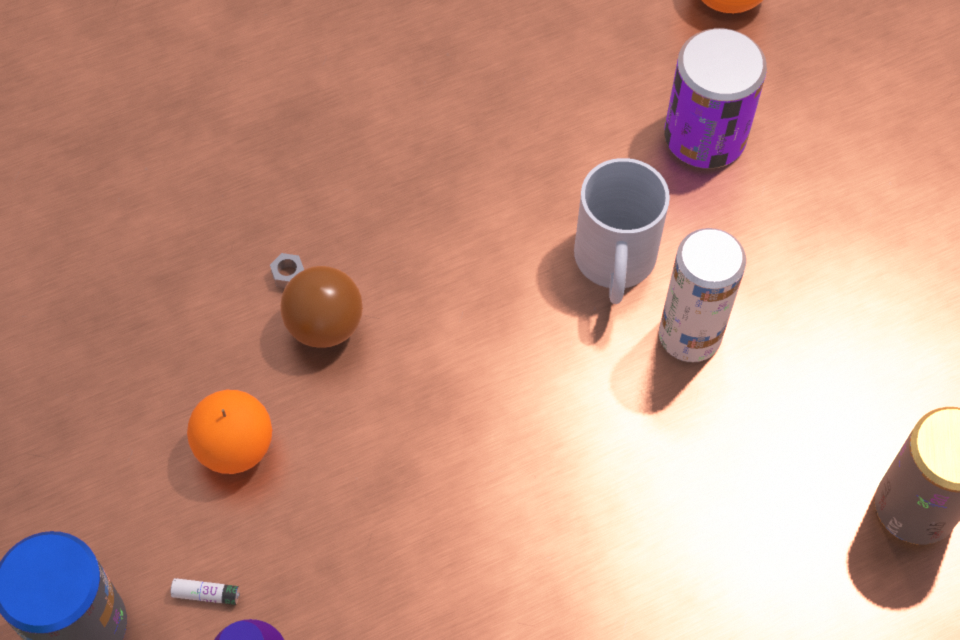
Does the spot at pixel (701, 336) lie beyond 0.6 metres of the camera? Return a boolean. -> True
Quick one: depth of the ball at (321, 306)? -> Roughly 1.26 metres from the viewpoint.
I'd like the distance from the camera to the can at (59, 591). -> The depth is 1.10 metres.
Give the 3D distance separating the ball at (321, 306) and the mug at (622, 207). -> Around 0.28 metres, point to point.
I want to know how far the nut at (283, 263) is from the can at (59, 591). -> approx 0.36 metres
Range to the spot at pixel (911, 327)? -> About 1.33 metres.
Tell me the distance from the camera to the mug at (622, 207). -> Approximately 1.36 metres.
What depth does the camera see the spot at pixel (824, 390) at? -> 1.30 metres or so.
